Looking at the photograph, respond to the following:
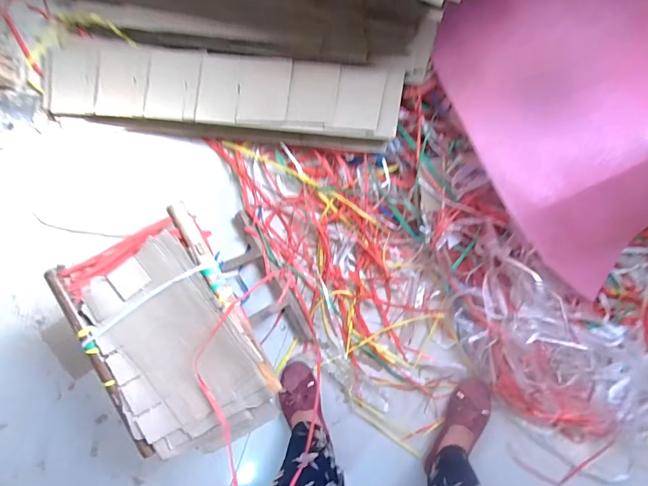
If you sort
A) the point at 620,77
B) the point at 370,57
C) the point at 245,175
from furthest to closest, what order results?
the point at 245,175 > the point at 370,57 > the point at 620,77

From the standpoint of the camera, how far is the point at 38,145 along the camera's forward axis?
37.33 inches

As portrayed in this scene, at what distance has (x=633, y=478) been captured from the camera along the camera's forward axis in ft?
2.78

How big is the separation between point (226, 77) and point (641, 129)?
0.71m

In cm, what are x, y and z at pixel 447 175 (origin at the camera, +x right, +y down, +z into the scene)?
(23.9, -12.9, 79.3)

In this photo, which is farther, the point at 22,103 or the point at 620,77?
the point at 22,103

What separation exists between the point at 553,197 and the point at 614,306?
1.198 ft

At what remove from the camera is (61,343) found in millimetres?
956

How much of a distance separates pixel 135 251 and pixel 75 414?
58.0 centimetres

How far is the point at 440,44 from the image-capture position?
75.3 cm

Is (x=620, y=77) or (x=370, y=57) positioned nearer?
(x=620, y=77)

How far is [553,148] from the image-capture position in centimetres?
62.8

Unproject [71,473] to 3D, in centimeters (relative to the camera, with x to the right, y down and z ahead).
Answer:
(-57.3, 52.6, 97.8)

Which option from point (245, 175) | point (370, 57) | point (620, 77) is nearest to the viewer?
point (620, 77)

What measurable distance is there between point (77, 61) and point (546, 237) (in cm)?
99.0

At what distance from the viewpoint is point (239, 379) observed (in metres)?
0.61

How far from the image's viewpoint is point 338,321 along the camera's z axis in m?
0.90

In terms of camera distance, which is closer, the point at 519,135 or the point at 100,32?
the point at 519,135

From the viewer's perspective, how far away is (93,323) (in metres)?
0.62

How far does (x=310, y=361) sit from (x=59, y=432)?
1.972ft

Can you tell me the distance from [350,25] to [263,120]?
0.776 feet

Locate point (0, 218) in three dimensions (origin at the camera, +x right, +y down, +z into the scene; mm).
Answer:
(-740, -57, 991)

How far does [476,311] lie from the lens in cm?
83.7
